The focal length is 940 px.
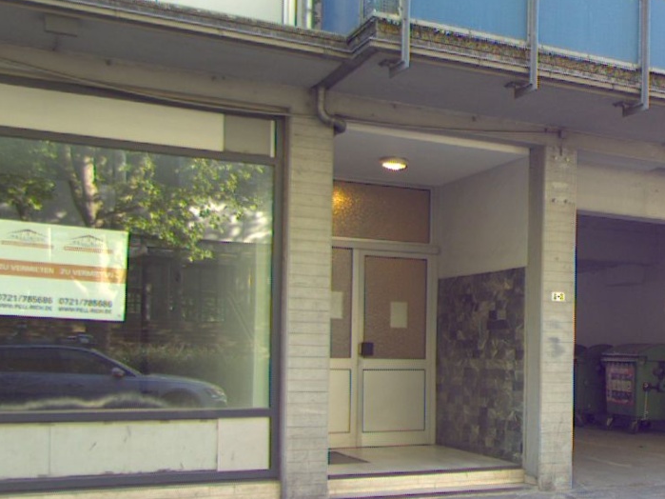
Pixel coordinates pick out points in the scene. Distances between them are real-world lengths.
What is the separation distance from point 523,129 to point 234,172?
2816 mm

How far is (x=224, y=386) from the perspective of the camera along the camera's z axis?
387 inches

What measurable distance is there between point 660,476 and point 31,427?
608 centimetres

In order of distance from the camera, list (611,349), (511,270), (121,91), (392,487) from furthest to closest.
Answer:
(611,349) > (511,270) > (392,487) > (121,91)

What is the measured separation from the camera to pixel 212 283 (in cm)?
1055

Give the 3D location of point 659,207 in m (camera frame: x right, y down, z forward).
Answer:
(3.75, -0.51, 10.42)

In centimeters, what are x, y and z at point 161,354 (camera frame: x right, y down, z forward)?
(-240, 149, 1437)

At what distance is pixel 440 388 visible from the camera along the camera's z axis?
11297 millimetres

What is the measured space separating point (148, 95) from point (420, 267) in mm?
4263

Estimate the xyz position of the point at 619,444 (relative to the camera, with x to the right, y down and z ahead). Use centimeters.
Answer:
(381, 248, 1197)

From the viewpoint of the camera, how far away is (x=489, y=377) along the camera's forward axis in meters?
10.0

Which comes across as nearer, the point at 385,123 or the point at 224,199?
the point at 385,123

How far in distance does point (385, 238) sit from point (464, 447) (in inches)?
102

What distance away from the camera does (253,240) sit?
9.08 meters

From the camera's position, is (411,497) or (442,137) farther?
(442,137)

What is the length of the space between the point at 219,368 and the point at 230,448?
2003mm

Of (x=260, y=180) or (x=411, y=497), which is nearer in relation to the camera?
(x=411, y=497)

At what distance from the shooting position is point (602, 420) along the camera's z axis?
15237mm

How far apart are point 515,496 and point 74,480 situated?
3736mm

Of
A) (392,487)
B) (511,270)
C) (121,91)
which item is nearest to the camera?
(121,91)

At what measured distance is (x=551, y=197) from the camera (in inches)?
367

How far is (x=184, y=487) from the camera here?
319 inches

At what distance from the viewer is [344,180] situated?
11404 mm
